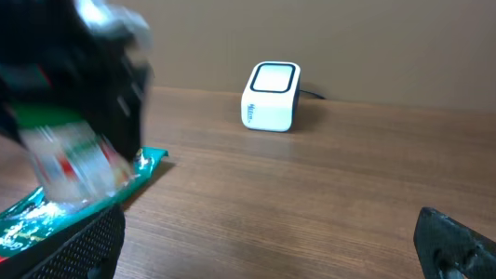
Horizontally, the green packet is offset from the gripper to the left.
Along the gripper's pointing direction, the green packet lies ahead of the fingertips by 180 millimeters.
